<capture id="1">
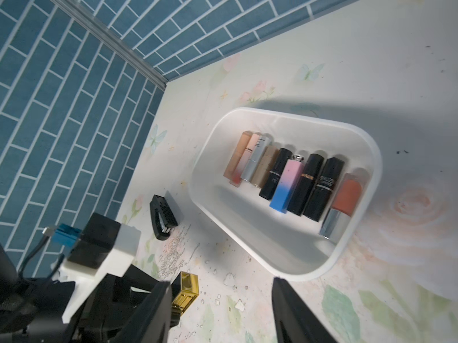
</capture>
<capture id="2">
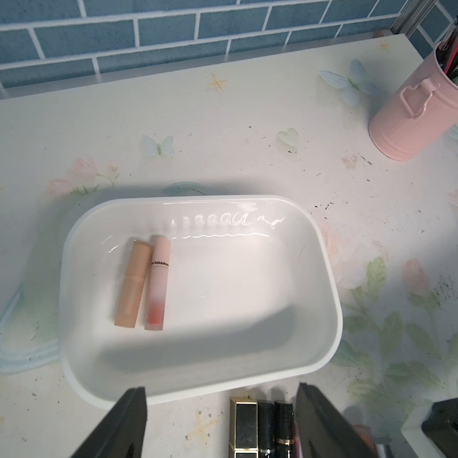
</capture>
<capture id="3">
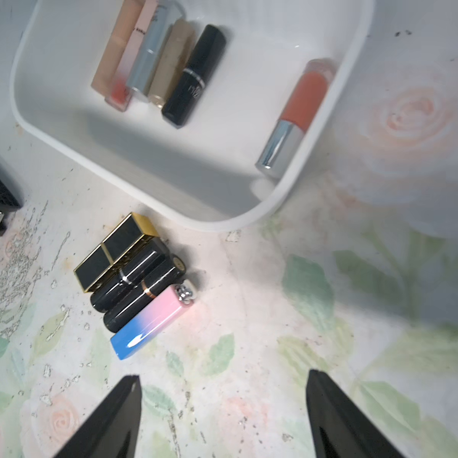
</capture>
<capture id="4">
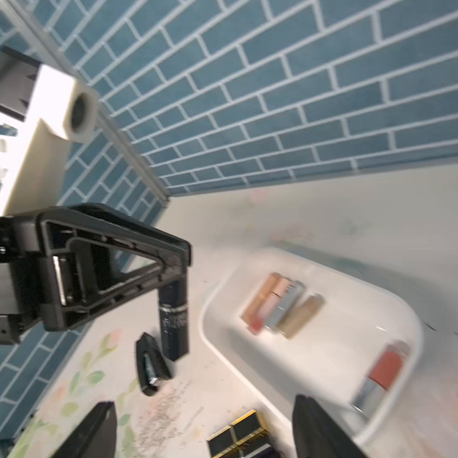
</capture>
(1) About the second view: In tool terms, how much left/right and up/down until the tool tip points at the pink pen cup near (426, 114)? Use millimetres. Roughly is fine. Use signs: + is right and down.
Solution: (279, -79)
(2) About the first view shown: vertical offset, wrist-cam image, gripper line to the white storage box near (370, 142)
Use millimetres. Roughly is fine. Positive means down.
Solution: -33
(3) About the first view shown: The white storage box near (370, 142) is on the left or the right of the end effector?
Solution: right
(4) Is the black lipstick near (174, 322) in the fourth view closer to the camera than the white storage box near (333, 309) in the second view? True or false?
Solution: True
